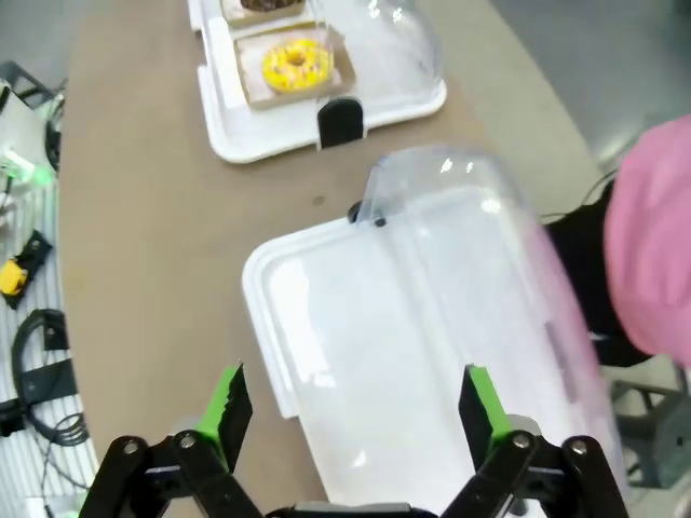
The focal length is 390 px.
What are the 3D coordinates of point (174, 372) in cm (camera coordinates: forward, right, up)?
(39.5, -19.1, -11.6)

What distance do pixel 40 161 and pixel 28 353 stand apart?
0.376 m

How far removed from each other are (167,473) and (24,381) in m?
0.679

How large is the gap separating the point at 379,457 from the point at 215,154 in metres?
0.403

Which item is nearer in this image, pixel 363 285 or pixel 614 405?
pixel 363 285

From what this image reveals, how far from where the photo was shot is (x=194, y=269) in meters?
0.425

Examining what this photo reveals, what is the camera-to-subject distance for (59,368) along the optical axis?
51.2cm

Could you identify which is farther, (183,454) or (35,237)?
(35,237)

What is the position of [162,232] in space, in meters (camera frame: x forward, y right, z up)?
(0.435, -0.222, 0.043)

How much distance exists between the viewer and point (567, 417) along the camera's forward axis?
1.244 feet

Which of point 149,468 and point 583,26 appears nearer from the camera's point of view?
point 149,468

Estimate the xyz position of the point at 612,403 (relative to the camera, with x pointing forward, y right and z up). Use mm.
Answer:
(1207, 1035, -524)

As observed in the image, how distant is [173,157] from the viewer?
460 mm

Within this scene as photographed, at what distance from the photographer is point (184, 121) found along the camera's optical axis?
0.474 m

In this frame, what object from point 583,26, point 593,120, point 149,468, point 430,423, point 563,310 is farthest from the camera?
point 583,26

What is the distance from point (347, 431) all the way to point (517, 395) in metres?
0.189

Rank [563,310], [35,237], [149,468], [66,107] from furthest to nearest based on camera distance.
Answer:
1. [35,237]
2. [66,107]
3. [563,310]
4. [149,468]

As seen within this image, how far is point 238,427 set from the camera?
0.120 metres

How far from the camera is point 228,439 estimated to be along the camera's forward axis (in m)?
0.110

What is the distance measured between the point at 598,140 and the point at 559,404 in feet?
5.540

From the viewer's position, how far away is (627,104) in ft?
5.288

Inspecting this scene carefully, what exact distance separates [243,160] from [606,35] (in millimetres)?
2573

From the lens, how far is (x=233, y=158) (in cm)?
43.1
